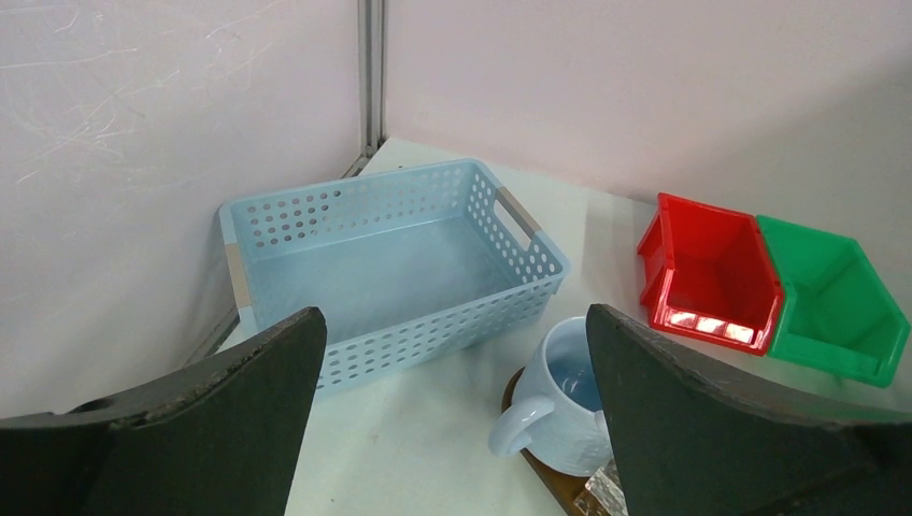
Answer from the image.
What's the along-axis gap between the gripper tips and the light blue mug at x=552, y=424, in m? 0.041m.
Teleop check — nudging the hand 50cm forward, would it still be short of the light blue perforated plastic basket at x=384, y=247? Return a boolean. False
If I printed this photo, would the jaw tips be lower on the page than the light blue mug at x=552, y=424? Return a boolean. False.
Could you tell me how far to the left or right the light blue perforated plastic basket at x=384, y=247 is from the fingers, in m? Left 0.088m.
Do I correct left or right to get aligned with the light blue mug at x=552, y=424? Right.
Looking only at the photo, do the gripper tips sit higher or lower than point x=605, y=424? Higher.
